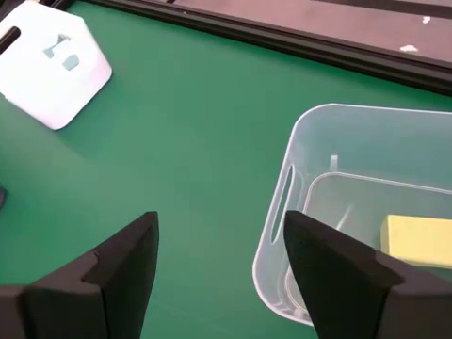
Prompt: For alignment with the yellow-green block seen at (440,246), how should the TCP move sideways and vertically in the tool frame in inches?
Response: Right 5.6 inches; down 2.0 inches.

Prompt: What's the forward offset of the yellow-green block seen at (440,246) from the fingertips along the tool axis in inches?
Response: 2.4 inches.

